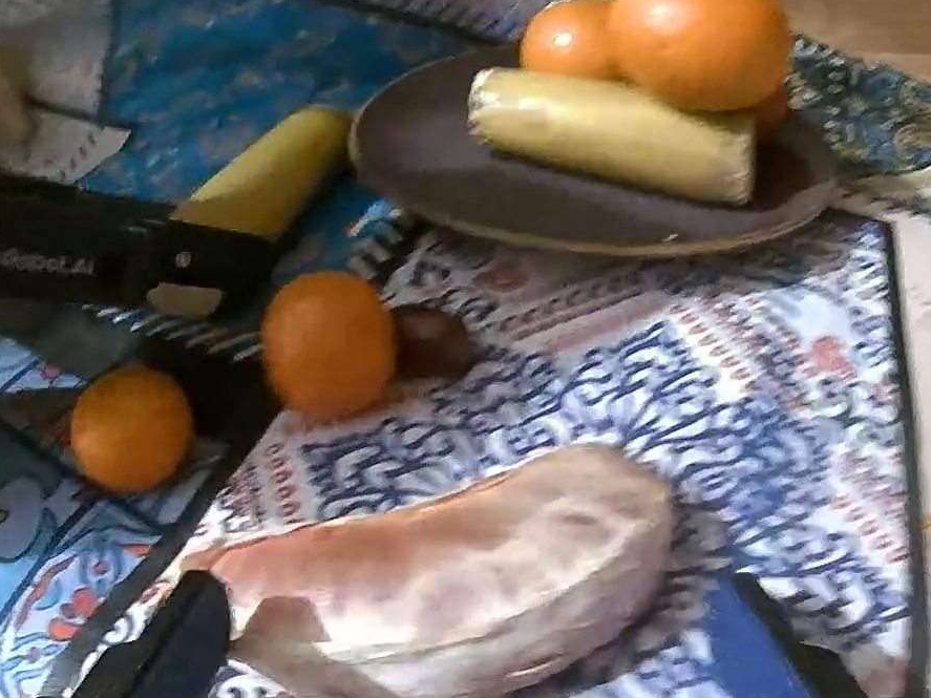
If something is placed just right of the tangerine at <330, 335> in the picture, is it on the side of the tangerine at <330, 335> that faces the smaller orange at <131, 420>? no
If a caption for this image read 'the smaller orange at <131, 420> is on the right, the tangerine at <330, 335> is on the left', would the caption contain an error? yes
